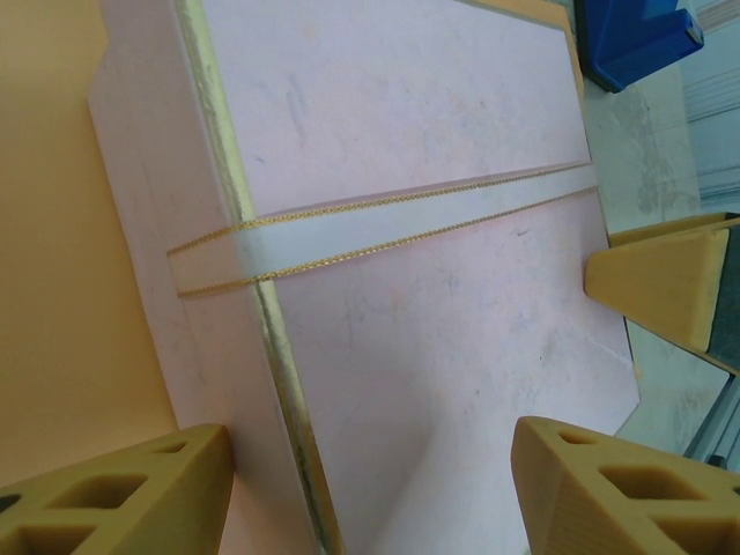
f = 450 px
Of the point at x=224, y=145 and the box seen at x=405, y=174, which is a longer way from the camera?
The box seen at x=405, y=174

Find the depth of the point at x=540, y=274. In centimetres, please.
Approximately 13.6 centimeters

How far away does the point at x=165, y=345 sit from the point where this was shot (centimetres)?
Approximately 11.6 centimeters

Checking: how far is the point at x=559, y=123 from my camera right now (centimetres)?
Approximately 15.2 centimeters

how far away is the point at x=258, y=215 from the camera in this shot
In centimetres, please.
Approximately 7.8 centimeters

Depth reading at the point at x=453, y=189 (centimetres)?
Approximately 11.2 centimeters

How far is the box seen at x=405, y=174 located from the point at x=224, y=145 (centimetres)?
Approximately 4.1 centimeters

